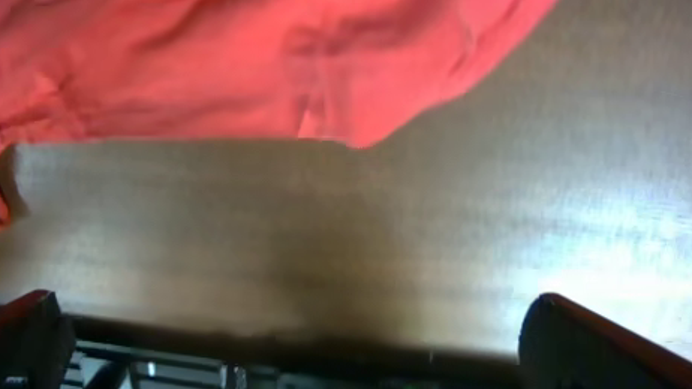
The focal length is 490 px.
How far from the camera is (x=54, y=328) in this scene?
0.086 meters

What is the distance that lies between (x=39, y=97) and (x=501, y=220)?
325mm

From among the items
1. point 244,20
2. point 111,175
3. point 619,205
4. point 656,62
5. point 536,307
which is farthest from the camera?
point 111,175

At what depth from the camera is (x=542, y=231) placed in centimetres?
33.8

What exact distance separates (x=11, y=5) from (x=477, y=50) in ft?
0.999

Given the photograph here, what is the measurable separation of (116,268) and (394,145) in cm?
24.8

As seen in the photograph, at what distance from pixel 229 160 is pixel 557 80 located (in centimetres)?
21.7

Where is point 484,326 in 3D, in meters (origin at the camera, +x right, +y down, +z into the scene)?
(0.100, 0.096, 0.371)

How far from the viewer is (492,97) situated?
1.012ft

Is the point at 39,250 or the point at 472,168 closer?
the point at 472,168

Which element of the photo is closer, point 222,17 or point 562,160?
point 222,17

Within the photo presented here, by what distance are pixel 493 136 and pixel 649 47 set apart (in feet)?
0.314

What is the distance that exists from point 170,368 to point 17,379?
34.9 centimetres

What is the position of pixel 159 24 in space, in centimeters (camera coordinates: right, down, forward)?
(-11.4, -10.4, 28.4)

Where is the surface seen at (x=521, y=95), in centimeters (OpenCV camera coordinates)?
(10.6, -6.1, 30.7)

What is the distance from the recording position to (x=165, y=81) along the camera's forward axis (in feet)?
1.004

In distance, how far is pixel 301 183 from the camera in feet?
1.122

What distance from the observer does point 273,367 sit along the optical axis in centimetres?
38.0

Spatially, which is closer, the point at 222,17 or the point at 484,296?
the point at 222,17

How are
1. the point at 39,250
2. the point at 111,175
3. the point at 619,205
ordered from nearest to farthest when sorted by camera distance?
the point at 619,205 < the point at 111,175 < the point at 39,250

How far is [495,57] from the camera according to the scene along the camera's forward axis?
29.2cm

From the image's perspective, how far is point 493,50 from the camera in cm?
28.8

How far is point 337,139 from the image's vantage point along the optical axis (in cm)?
29.7
